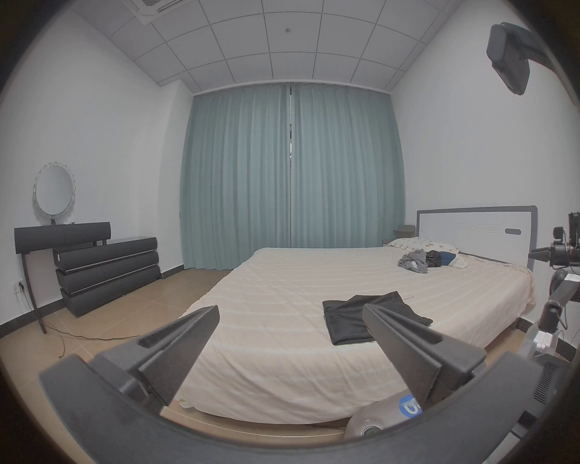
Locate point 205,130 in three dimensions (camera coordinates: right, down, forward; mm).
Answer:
(-1269, -1539, 1932)

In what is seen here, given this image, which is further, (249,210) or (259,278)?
(249,210)

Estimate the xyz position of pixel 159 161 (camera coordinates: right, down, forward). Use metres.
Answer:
(-1.642, -0.900, 1.530)

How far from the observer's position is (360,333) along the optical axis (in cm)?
35.3

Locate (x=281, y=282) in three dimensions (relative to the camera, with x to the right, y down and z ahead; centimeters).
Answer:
(-3.8, 24.5, 73.8)

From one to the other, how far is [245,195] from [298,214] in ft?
2.367

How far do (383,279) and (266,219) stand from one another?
1535mm

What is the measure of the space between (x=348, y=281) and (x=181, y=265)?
2.282 meters

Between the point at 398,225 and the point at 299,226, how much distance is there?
1.473 m

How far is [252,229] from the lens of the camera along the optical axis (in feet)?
6.541

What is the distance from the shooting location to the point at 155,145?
151.0 cm

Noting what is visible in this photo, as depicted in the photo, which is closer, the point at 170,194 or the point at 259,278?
the point at 259,278

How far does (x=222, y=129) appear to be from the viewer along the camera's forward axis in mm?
1929

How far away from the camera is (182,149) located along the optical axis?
1917mm

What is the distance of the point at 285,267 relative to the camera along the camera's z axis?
39.79 inches

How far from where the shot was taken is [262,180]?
1956mm

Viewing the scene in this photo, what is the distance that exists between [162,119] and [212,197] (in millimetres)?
1382

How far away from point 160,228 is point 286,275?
5.946 feet

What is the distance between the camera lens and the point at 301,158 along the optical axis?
1926 millimetres

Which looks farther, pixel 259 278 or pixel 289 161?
pixel 289 161

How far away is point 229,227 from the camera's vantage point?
2.014m
